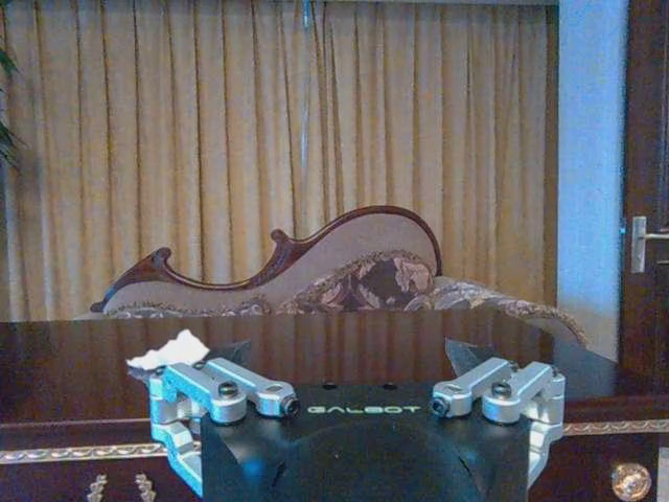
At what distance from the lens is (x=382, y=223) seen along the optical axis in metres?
2.020

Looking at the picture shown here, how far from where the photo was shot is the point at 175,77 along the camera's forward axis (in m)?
2.422

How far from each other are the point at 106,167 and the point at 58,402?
2.335 metres

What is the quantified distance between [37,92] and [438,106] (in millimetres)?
2402

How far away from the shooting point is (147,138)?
2431 millimetres

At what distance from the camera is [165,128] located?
2434 mm

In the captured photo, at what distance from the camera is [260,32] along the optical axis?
8.025ft

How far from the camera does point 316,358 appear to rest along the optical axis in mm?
564

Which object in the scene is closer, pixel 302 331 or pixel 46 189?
pixel 302 331

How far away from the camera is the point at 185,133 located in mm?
2442

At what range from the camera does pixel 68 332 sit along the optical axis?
719 millimetres

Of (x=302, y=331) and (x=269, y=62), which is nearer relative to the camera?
(x=302, y=331)

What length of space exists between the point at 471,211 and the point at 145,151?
206.0cm

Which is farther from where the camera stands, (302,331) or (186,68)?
(186,68)

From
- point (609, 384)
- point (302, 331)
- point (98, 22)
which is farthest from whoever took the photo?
point (98, 22)

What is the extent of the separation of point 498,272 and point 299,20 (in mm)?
2012

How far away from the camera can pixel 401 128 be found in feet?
8.415

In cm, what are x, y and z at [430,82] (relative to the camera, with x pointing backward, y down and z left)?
(-254.9, -107.9, -62.5)

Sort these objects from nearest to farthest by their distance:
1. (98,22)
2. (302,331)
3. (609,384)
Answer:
(609,384) → (302,331) → (98,22)

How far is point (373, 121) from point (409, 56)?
46.1cm

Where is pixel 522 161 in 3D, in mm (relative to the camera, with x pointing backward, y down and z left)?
(-2630, -600, -1239)

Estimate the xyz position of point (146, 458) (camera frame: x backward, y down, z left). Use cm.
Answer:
(-41.2, 20.8, 18.7)

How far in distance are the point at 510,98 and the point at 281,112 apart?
4.783ft
